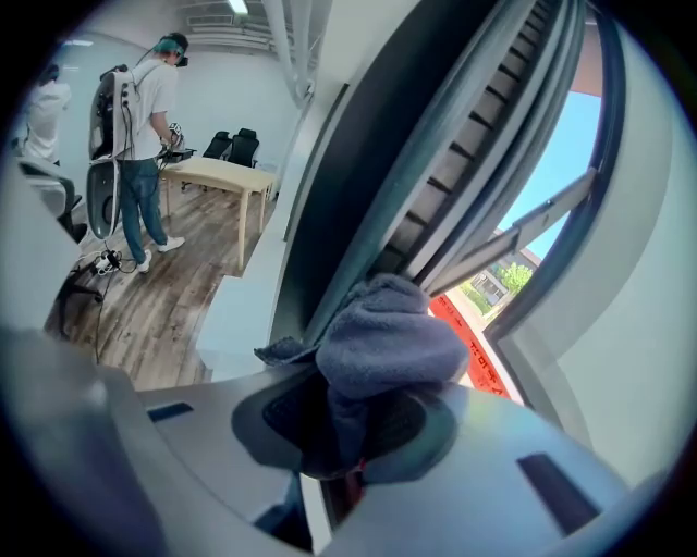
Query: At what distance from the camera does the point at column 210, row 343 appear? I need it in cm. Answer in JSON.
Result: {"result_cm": 60.3}
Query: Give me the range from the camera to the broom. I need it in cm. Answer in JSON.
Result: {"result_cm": null}
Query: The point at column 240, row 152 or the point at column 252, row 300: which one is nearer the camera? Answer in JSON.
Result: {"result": "point at column 252, row 300"}
